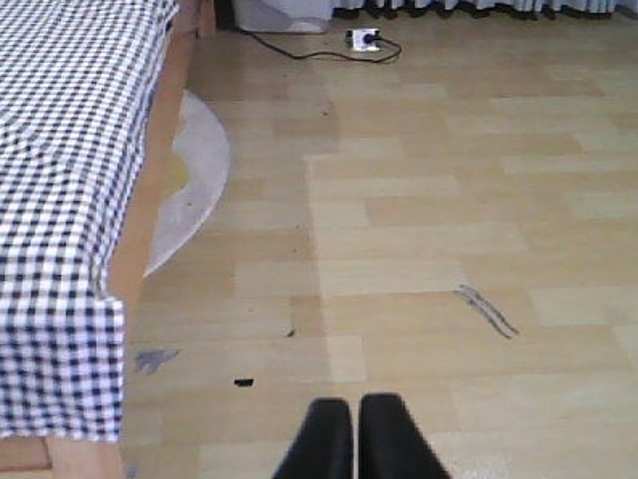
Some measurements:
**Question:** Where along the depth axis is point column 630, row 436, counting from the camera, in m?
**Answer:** 1.35 m

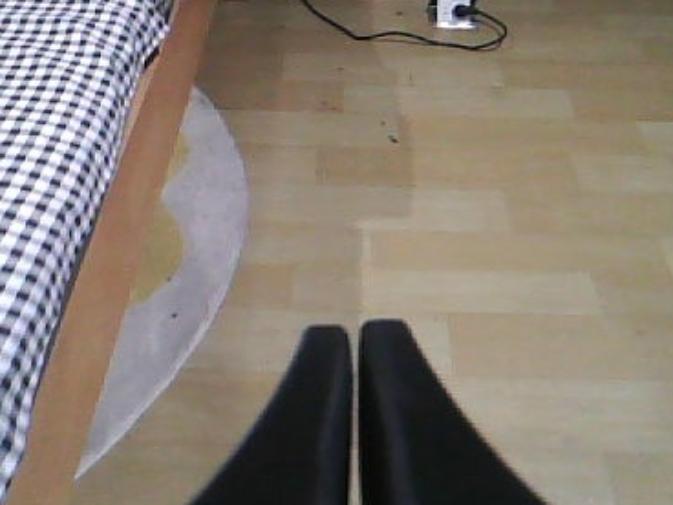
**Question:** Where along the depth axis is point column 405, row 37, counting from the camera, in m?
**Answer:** 2.17 m

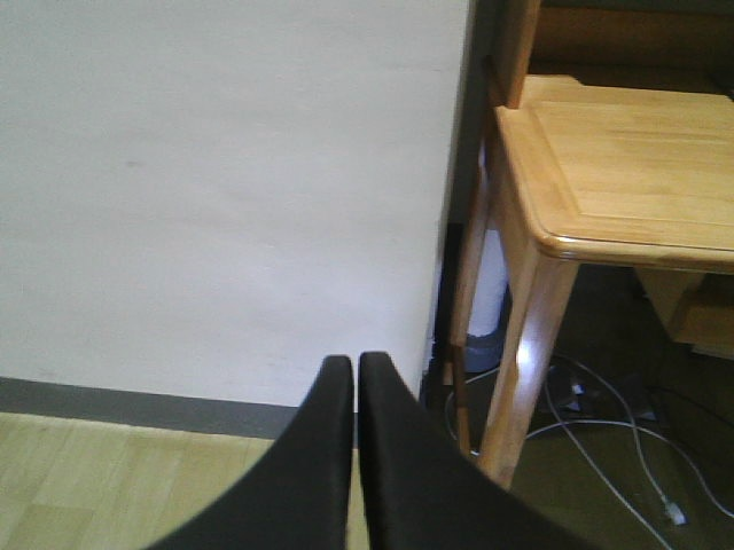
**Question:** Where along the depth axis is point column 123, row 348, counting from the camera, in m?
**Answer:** 1.11 m

